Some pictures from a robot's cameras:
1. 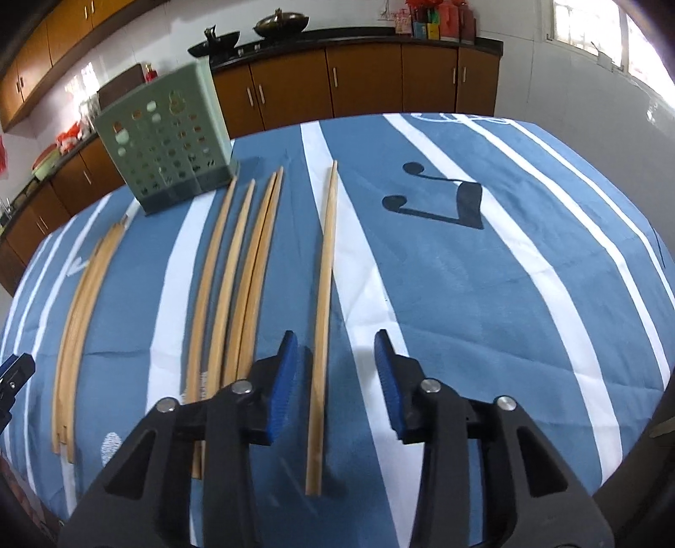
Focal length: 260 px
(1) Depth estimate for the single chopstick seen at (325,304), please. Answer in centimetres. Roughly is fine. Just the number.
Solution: 15
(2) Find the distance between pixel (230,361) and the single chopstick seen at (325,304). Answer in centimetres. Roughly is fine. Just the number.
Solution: 6
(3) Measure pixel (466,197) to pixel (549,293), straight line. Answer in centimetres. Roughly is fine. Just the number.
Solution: 11
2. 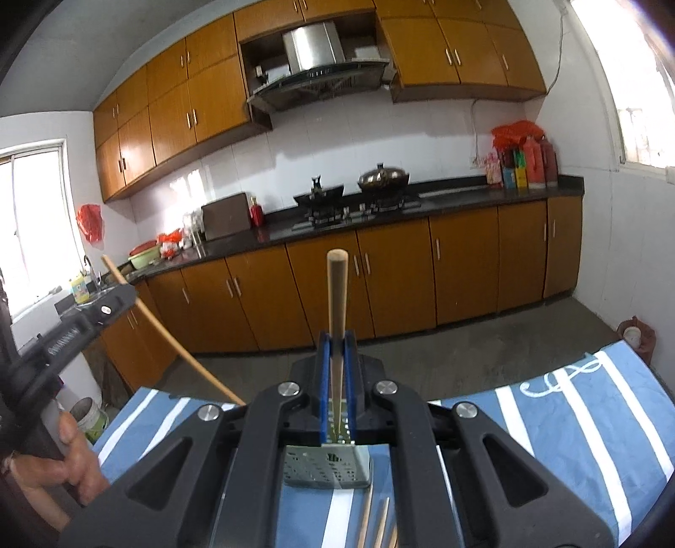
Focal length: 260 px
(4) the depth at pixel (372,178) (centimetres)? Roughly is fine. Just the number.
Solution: 140
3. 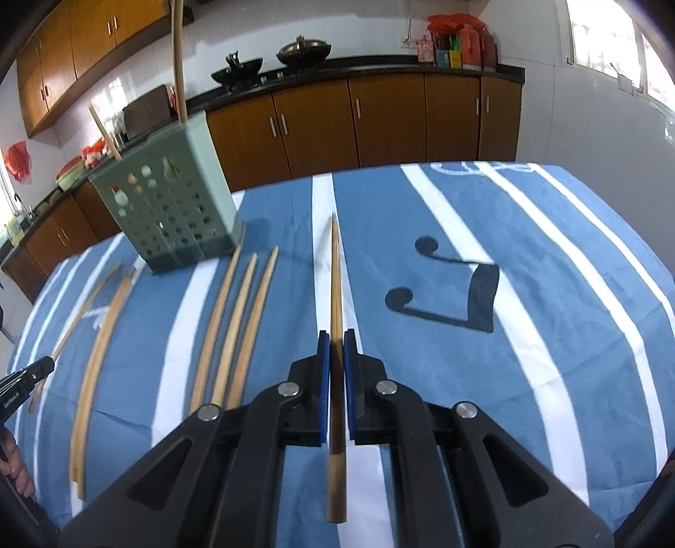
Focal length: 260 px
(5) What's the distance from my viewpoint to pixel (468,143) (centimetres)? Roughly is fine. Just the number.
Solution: 132
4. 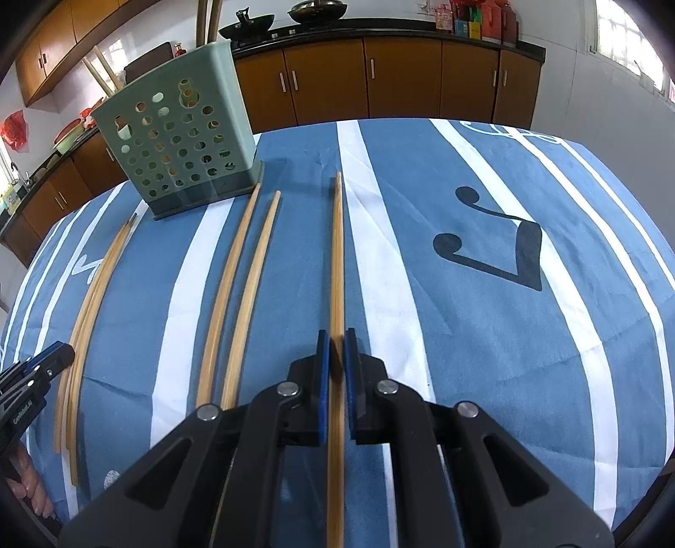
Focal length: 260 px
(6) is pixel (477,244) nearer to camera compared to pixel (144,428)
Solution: No.
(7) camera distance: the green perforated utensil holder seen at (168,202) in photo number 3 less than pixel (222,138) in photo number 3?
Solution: Yes.
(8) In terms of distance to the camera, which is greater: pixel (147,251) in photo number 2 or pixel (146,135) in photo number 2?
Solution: pixel (147,251) in photo number 2
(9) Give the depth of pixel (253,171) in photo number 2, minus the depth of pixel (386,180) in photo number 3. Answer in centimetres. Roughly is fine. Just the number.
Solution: 144
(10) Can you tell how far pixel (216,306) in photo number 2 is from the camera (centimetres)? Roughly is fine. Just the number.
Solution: 154
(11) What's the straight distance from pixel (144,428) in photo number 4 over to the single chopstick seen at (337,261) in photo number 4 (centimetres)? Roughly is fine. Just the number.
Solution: 17
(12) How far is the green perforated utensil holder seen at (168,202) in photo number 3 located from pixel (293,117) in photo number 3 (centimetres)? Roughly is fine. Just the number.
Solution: 117
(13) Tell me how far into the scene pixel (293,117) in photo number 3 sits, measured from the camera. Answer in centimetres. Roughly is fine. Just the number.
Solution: 112
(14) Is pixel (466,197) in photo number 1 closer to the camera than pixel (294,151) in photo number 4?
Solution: Yes.
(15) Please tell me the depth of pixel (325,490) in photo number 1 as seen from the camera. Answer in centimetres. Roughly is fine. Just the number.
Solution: 9
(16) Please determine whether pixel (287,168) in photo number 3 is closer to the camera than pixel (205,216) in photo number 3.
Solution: No.
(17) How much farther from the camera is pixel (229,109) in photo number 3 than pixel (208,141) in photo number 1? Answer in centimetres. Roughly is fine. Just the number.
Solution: 81
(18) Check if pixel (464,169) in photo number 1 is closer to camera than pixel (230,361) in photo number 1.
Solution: No.
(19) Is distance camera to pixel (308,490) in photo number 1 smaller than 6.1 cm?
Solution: No.
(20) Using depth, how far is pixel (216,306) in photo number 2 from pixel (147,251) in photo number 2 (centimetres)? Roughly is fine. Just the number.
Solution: 93
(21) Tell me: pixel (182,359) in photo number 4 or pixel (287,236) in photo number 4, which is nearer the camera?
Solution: pixel (182,359) in photo number 4
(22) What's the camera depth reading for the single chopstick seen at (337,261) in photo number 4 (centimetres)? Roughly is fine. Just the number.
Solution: 16
